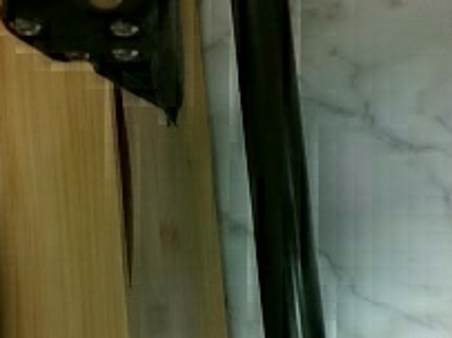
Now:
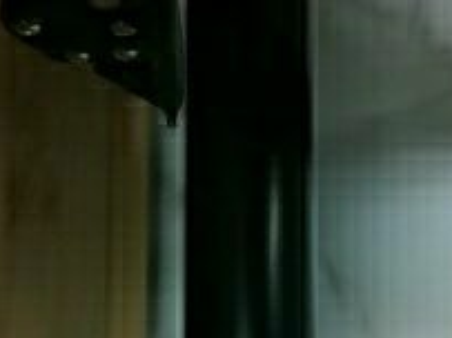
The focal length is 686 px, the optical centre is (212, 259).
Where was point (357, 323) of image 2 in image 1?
[346, 284]
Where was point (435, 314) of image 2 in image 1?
[391, 274]
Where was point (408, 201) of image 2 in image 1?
[370, 209]
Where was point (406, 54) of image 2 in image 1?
[360, 123]
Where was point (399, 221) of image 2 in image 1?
[365, 222]
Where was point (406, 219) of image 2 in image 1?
[369, 220]
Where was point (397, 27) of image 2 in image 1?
[354, 107]
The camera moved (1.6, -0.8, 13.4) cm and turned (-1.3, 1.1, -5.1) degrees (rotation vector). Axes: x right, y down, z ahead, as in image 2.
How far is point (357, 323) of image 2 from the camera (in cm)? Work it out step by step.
In image 1: (346, 284)
Lens distortion: small
With the camera's turn undone = (346, 284) rotated by (1.3, -1.1, 5.1) degrees = (330, 280)
Parallax in y = 280 - 323 = -43 px
Pixels from centre = 280 - 259 = 21 px
Depth = (focal length × move down - pixels from centre × move ahead) / parallax = (686 × (-0.8) - 21 × 13.4) / (-43) = (-548.8 - 281.4) / (-43) = -830.2 / (-43) = 19.3 cm
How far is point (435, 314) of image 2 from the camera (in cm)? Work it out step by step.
In image 1: (391, 274)
Lens distortion: small
With the camera's turn undone = (391, 274) rotated by (1.3, -1.1, 5.1) degrees = (376, 274)
Parallax in x = 376 - 435 = -59 px
Pixels from centre = 376 - 212 = 164 px
Depth = (focal length × move right - pixels from centre × move ahead) / parallax = (686 × 1.6 - 164 × 13.4) / (-59) = (1097.6 - 2197.6) / (-59) = -1100 / (-59) = 18.6 cm
